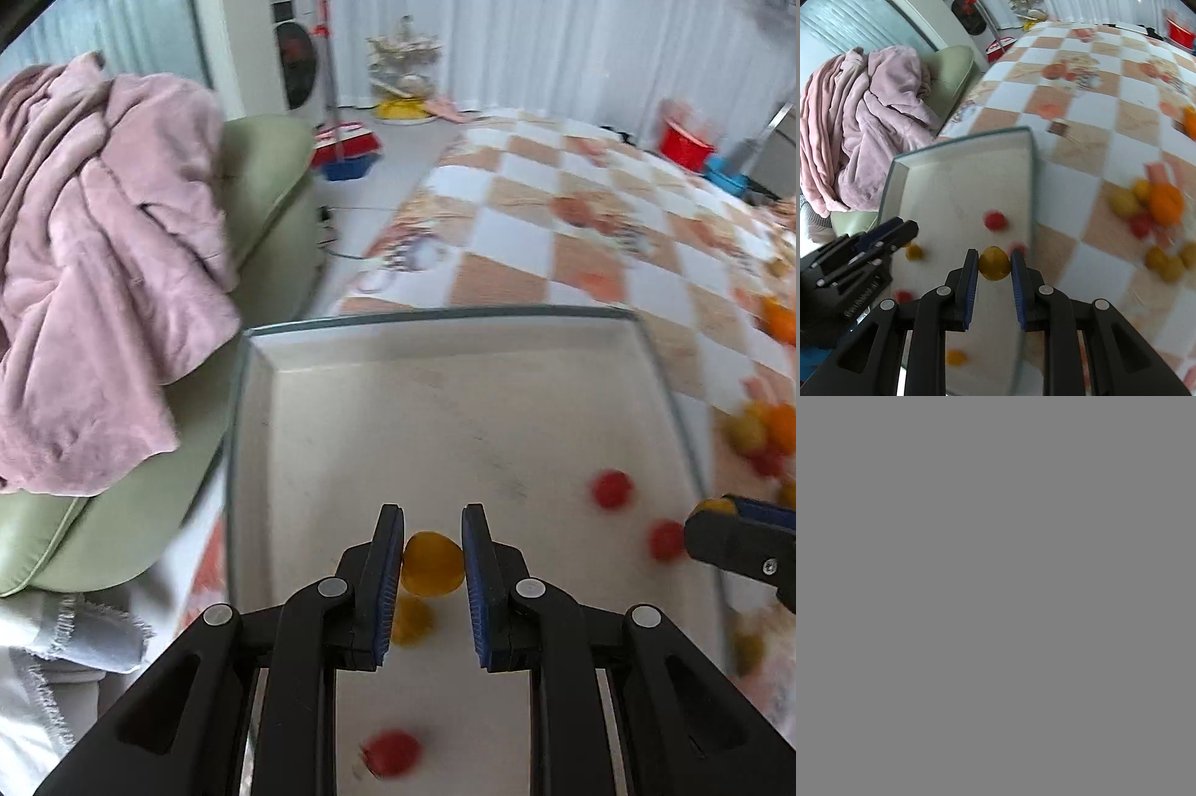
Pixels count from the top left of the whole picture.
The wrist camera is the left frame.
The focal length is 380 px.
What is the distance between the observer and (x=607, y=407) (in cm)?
18.3

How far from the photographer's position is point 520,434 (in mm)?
178

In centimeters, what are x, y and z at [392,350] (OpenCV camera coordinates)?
(-0.3, -2.5, 19.6)

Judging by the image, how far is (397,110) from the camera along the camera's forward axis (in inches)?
64.79

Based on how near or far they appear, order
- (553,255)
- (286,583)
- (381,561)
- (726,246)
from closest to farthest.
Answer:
(381,561) → (286,583) → (553,255) → (726,246)

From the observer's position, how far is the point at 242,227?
21.01 inches

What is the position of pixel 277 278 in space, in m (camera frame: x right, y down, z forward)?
(-0.238, -0.233, 0.686)

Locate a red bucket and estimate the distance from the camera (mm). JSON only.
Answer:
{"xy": [683, 141], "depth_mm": 1185}

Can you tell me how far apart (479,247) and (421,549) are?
21.7 cm

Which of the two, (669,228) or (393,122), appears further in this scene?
(393,122)

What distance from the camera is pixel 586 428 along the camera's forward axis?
0.178 metres

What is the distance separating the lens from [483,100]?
165.4cm

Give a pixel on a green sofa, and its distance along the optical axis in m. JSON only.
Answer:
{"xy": [270, 184], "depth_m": 0.554}

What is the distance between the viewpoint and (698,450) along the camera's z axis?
172mm

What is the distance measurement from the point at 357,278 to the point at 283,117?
0.622 meters

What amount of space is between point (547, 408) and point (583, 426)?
0.070 feet

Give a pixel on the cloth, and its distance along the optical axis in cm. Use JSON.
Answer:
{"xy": [552, 196], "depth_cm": 29.7}

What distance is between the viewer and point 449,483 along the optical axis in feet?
0.550

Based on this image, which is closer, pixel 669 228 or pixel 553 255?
pixel 553 255

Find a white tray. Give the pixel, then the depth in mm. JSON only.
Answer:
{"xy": [282, 428], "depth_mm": 184}

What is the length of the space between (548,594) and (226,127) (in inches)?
33.82

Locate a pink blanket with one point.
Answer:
(74, 269)

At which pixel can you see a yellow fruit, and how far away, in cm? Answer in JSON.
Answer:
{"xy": [410, 620], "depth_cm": 12.6}
